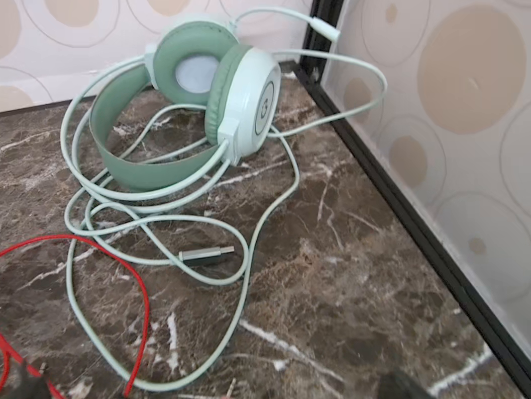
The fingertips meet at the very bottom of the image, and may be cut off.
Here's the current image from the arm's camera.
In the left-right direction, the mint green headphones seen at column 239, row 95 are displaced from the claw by 24mm right.
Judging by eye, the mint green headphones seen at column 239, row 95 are 298mm from the camera.
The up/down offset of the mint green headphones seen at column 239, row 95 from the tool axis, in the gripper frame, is 28mm up.
